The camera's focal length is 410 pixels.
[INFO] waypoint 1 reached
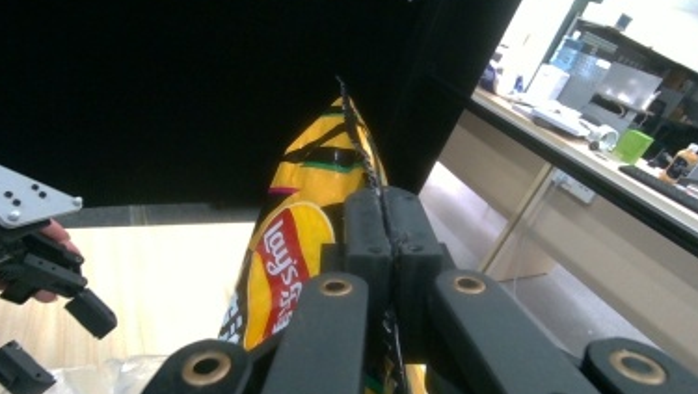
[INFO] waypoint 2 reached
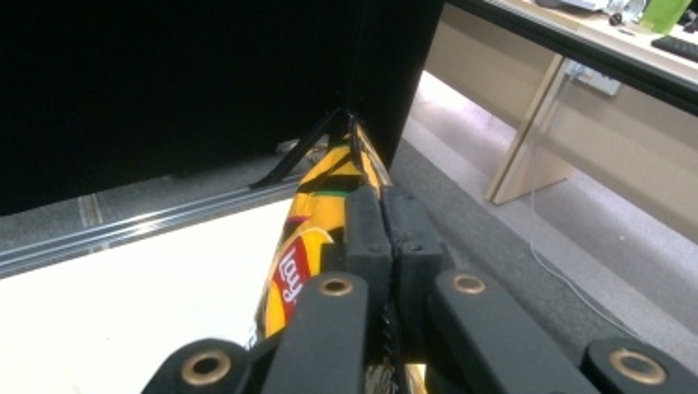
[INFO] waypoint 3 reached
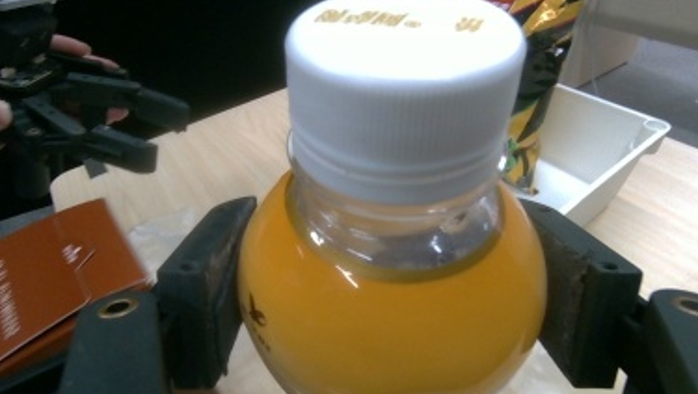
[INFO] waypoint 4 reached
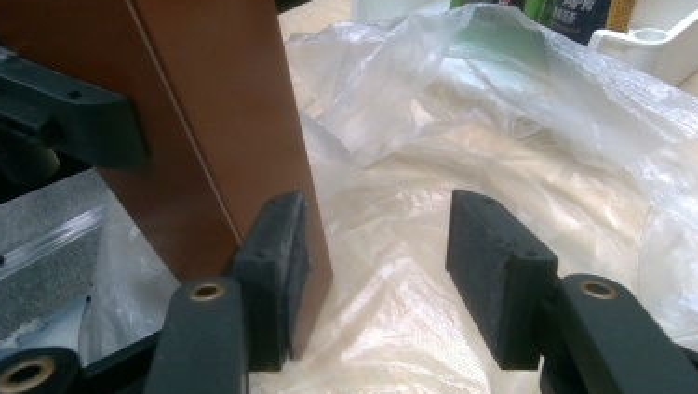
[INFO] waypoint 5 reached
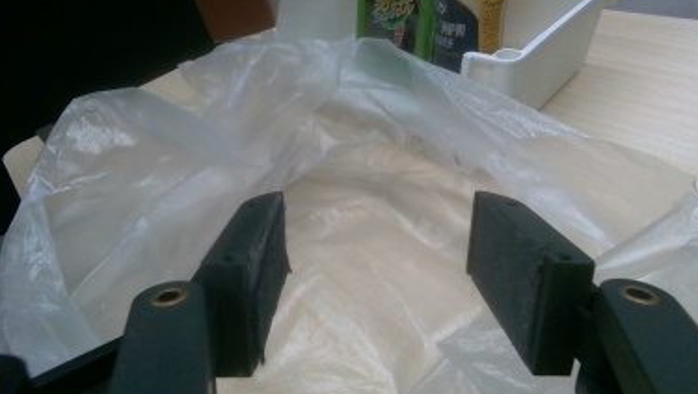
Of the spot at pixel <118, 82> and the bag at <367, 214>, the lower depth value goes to the bag at <367, 214>.
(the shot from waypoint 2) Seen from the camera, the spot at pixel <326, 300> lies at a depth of 7 cm.
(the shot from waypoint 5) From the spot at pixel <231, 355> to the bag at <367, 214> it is 22 cm.
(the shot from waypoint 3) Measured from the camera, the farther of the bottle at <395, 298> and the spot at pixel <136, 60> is the spot at pixel <136, 60>.
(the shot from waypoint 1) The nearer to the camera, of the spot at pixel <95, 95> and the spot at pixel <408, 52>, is the spot at pixel <95, 95>.
